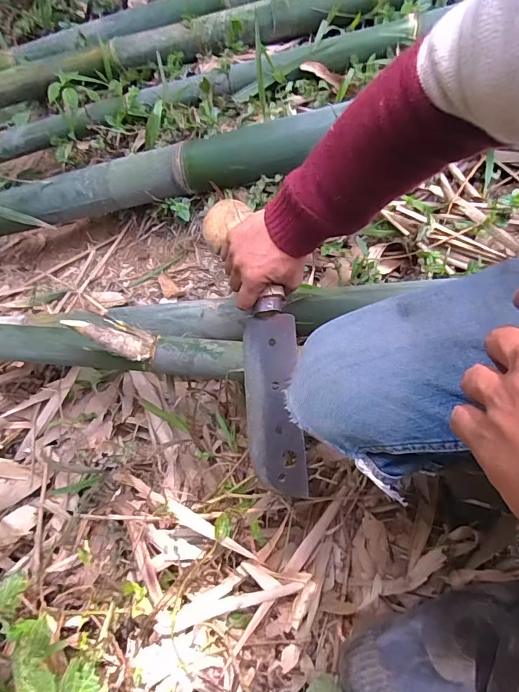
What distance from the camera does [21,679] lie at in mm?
289

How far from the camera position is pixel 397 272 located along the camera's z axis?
0.712 m

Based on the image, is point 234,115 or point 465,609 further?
point 234,115

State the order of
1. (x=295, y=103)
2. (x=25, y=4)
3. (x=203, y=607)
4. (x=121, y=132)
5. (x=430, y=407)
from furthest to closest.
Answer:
(x=25, y=4) → (x=121, y=132) → (x=295, y=103) → (x=203, y=607) → (x=430, y=407)

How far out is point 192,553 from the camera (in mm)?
510

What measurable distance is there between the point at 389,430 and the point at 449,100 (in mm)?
240

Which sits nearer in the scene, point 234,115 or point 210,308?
point 210,308

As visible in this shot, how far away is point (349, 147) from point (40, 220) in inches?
29.80

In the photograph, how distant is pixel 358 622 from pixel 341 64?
92.4cm

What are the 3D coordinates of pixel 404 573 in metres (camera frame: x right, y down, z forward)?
(0.184, 0.288, 0.522)

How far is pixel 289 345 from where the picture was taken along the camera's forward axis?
504mm

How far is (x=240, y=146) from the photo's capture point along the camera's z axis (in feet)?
2.435

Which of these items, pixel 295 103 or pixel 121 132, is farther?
pixel 121 132

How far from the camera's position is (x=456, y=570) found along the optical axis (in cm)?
50.4

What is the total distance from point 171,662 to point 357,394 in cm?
41.6

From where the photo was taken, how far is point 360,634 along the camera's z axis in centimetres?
49.0

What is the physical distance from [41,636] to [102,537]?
0.844ft

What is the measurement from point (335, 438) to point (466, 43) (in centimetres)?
28.2

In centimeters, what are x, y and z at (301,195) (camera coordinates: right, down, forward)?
(4.3, -15.2, 42.9)

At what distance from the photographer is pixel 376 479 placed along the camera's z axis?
34.6 cm

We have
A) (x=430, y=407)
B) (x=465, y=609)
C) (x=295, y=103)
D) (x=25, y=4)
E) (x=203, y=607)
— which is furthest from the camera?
(x=25, y=4)

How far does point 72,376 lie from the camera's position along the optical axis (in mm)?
643

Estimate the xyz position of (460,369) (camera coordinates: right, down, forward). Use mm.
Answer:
(153, 18, 315)
